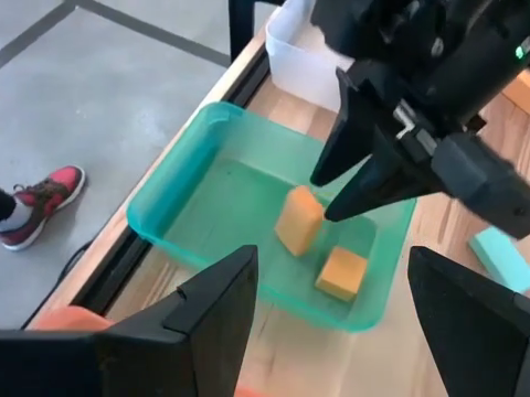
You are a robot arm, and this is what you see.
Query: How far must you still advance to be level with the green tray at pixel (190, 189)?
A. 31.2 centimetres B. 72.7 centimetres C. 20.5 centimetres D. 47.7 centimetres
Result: C
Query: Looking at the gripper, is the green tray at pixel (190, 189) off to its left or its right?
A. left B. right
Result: A
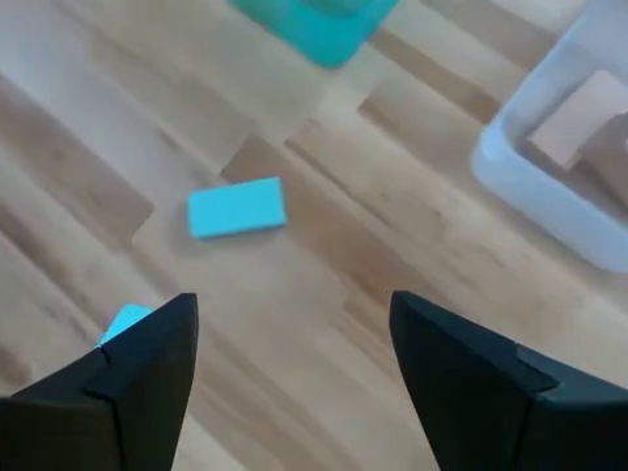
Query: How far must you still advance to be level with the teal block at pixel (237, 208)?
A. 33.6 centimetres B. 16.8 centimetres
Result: B
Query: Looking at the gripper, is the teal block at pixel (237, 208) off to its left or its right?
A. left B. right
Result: A
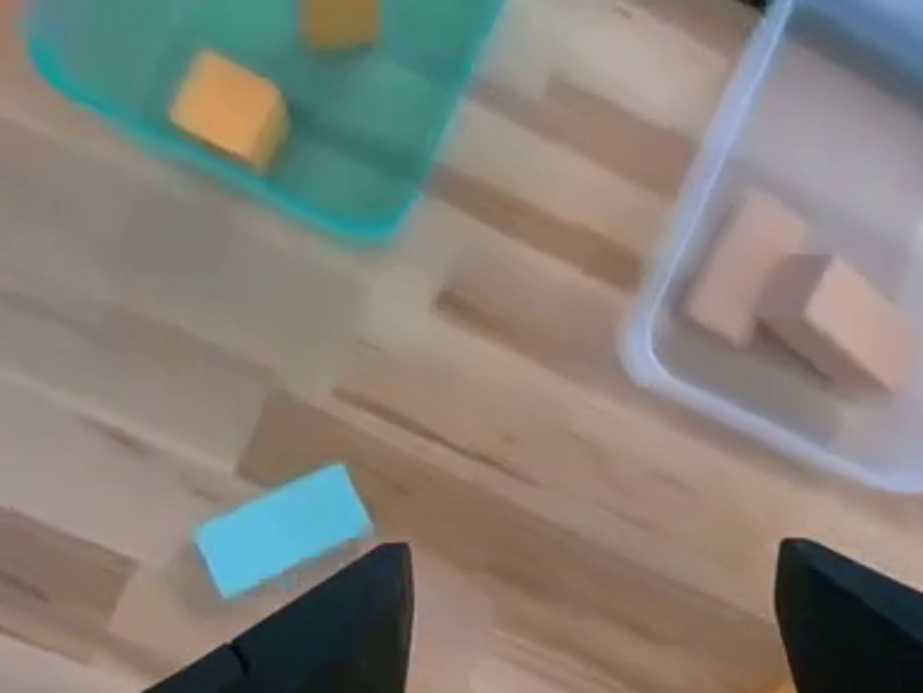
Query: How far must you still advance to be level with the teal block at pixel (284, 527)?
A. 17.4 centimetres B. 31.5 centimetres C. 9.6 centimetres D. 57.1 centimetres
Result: A
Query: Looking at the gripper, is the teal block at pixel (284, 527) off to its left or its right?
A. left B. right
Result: A
